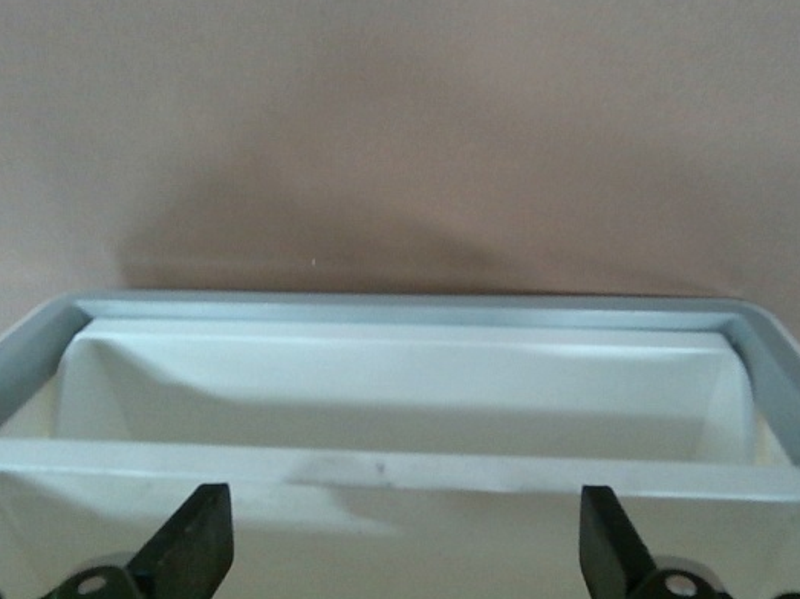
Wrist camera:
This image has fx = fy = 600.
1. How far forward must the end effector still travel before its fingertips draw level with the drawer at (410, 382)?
approx. 6.5 cm
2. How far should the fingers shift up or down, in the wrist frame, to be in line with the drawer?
up: 2.3 cm
